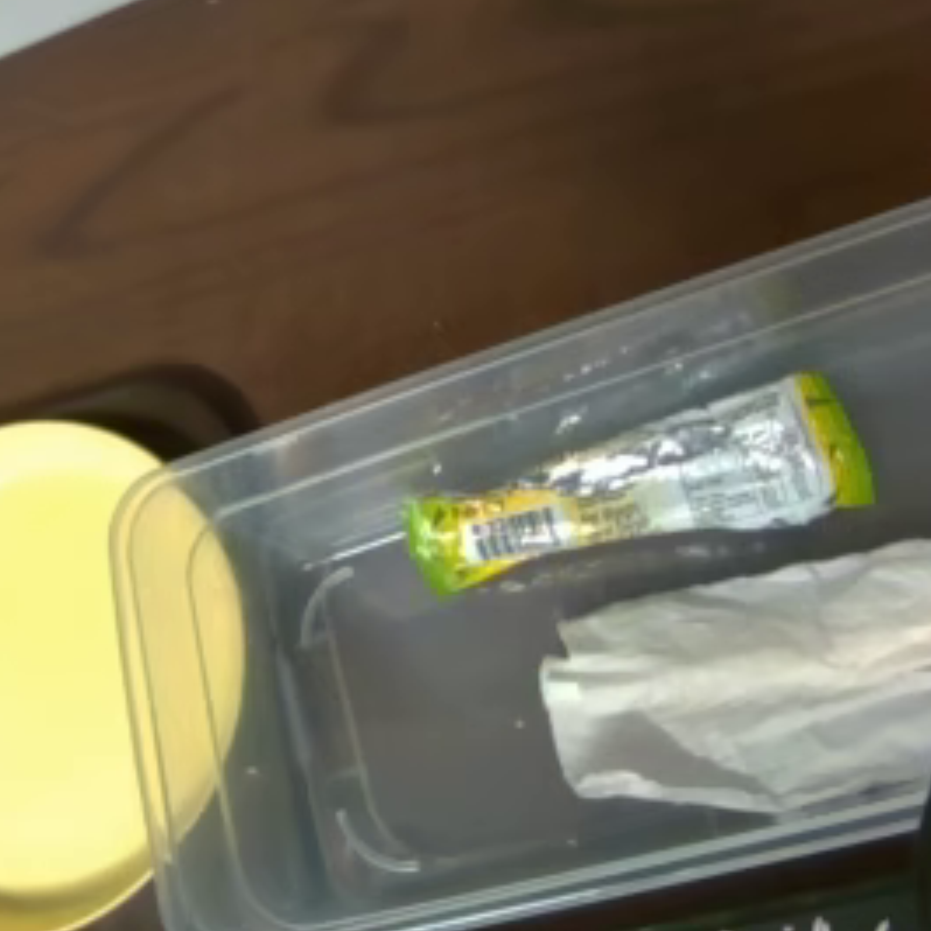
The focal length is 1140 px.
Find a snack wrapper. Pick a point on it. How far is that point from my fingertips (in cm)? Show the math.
Where the fingertips would meet: pixel (341, 846), depth ≈ 9.5 cm
Snack wrapper: pixel (642, 484), depth ≈ 33.6 cm
Ahead = object depth − fingertip depth = 33.6 − 9.5 = 24.1 cm
Right of the fingertips ≈ 8.9 cm
Down from the fingertips ≈ -1.8 cm
Straight-line distance = √(ahead² + right² + down²) = √(24.1² + 8.9² + (-1.8)²) = 25.8 cm
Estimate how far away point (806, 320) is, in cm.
32.3
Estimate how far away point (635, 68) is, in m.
0.42
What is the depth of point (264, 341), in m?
0.44
